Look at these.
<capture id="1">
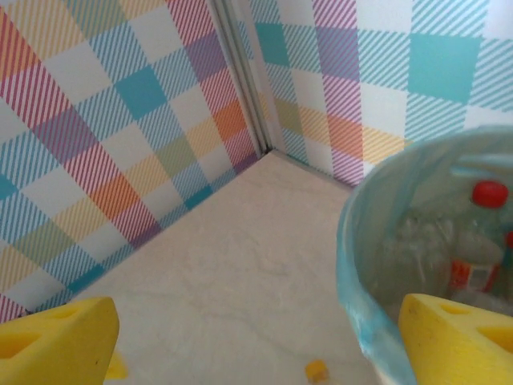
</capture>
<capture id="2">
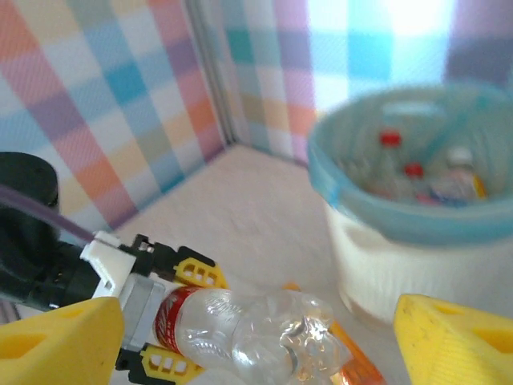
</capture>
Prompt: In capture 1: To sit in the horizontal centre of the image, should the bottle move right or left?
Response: Left.

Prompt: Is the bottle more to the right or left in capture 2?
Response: Right.

